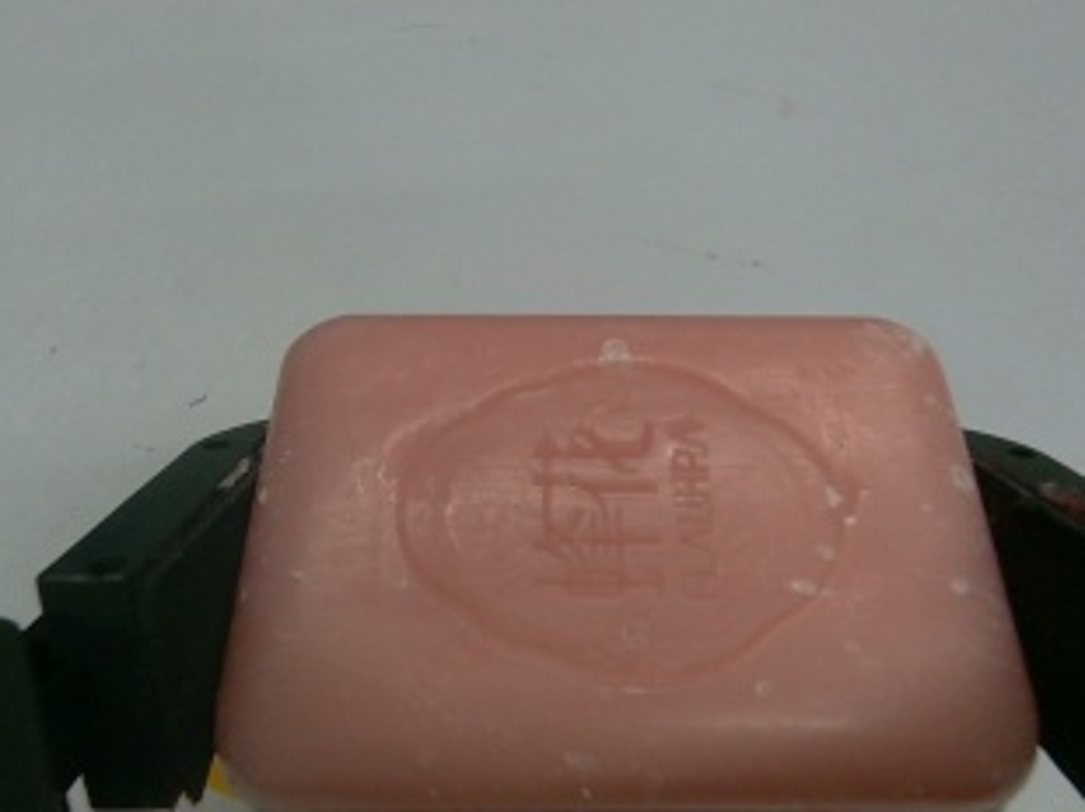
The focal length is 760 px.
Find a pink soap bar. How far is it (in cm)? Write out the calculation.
Pixel: (624, 596)
Opposite edges: (246, 567), (995, 567)
Apparent size = 995 − 246 = 749 px
Actual size ≈ 7.5 cm
Depth = focal length × actual size / apparent size = 760 × 7.5 / 749 = 7.6 cm
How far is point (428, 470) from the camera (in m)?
0.077
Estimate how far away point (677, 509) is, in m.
0.075
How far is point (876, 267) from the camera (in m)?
0.223
